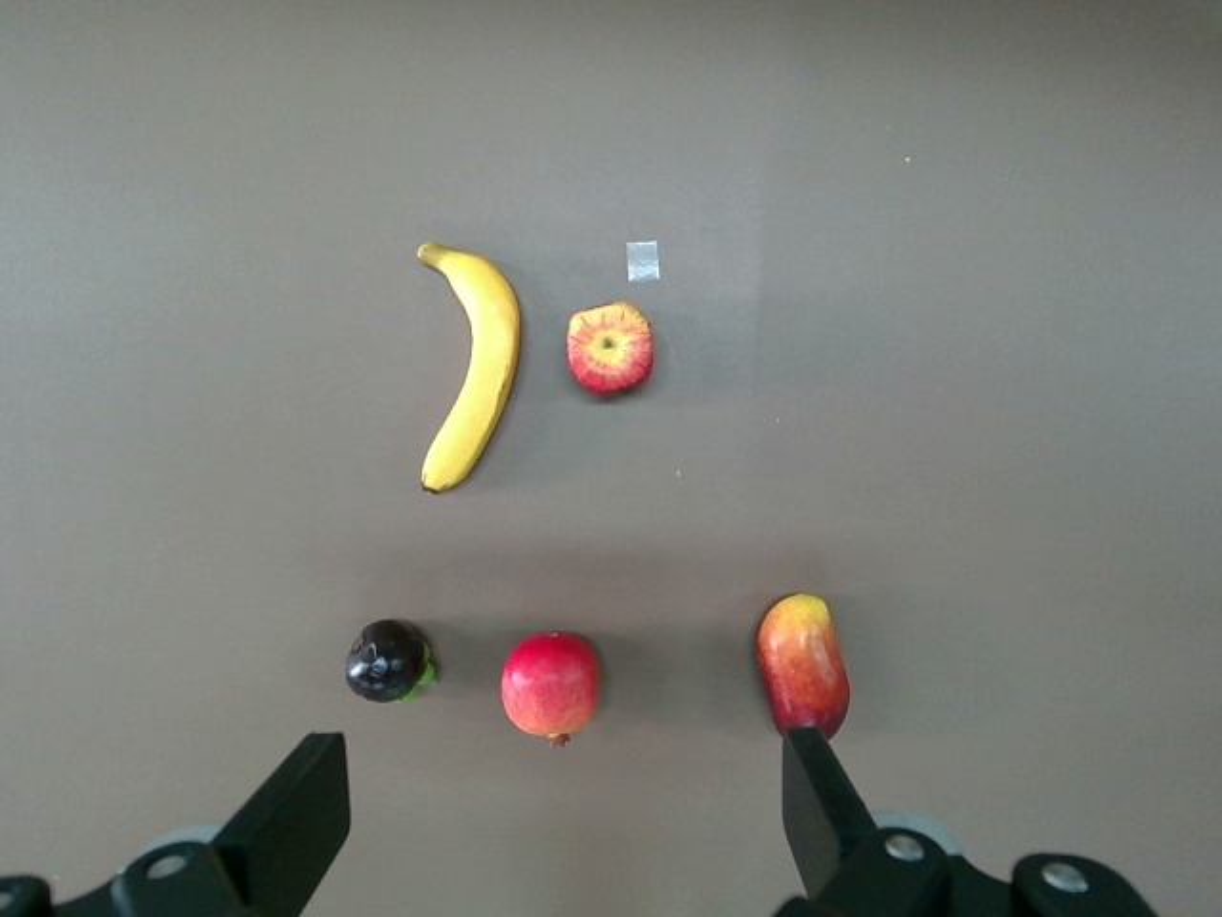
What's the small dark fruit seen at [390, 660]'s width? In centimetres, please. 6.5 centimetres
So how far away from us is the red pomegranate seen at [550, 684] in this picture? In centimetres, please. 54.4 centimetres
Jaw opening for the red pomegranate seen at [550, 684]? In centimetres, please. 7.6 centimetres
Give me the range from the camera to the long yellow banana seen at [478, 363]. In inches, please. 21.7 inches
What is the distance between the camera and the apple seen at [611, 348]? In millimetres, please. 540 millimetres
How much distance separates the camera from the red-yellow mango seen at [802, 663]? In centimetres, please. 55.4 centimetres
